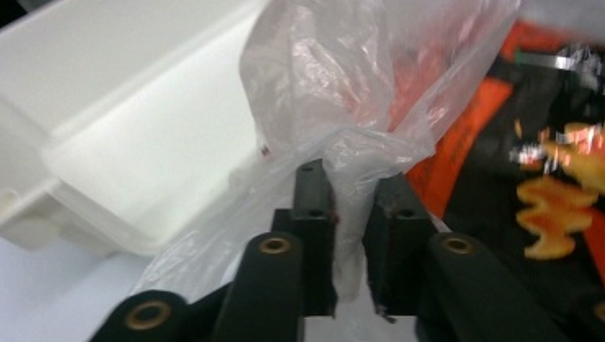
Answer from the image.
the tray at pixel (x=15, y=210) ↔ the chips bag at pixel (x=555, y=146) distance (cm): 21
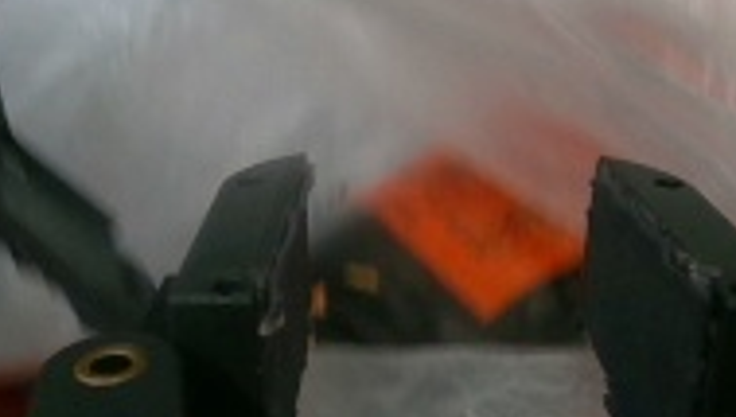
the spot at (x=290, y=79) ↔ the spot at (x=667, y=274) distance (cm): 20
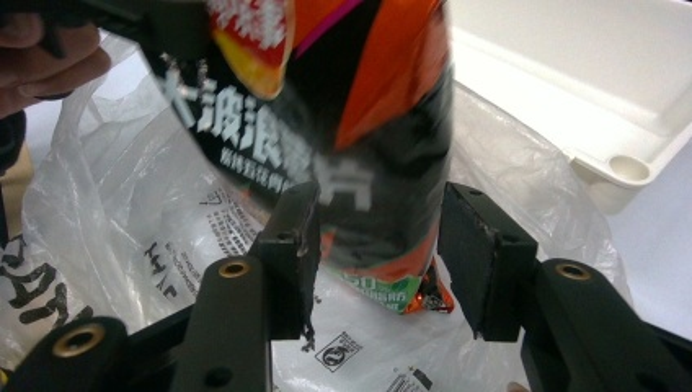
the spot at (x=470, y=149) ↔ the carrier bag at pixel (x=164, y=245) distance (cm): 24
